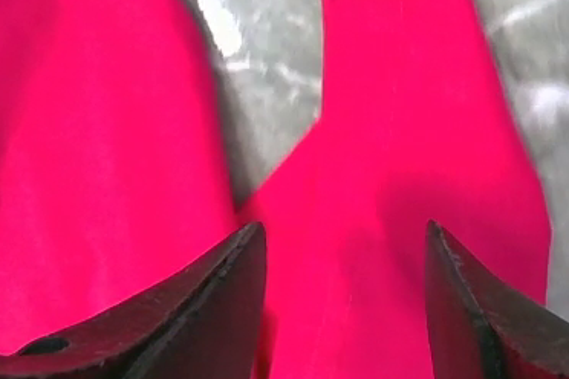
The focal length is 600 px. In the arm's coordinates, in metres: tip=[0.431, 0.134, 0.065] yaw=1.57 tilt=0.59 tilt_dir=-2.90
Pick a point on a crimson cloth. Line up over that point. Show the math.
Crimson cloth: pixel (43, 167)
Going straight down, the gripper lands at: (369, 184)
Offset right in the image ≈ -0.111 m
Offset up in the image ≈ 0.001 m
Image right, in the arm's axes = (cos(yaw), sin(yaw)) = (cos(1.57), sin(1.57)) = (0.001, 1.000)
Image up, in the arm's axes = (-sin(yaw), cos(yaw)) = (-1.000, 0.001)
Move = offset right · image right + offset up · image up = -0.111 · (0.001, 1.000) + 0.001 · (-1.000, 0.001) = (-0.001, -0.111) m
New position = tip + move = (0.431, 0.134) + (-0.001, -0.111) = (0.430, 0.023) m
Length of the move = √((-0.001)² + (-0.111)²) = 0.111 m
Already lined up (within 0.02 m)? 0.111 ≥ 0.02, so no
